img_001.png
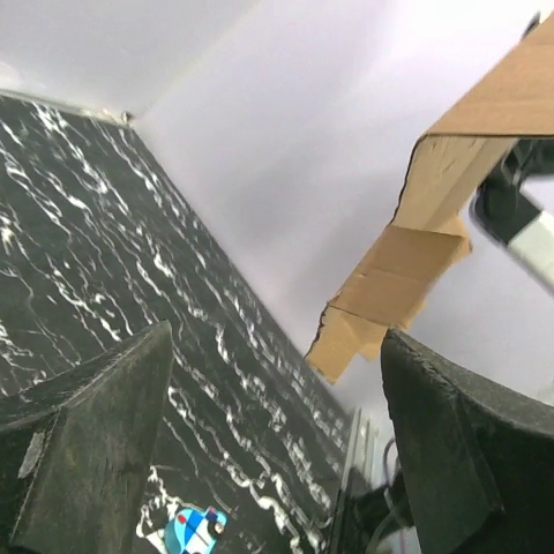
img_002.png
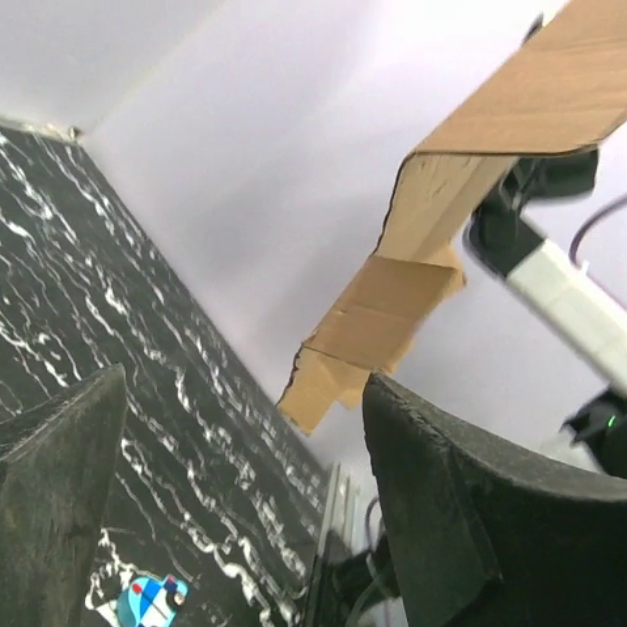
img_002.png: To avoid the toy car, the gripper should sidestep right.
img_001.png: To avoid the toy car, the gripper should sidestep right.
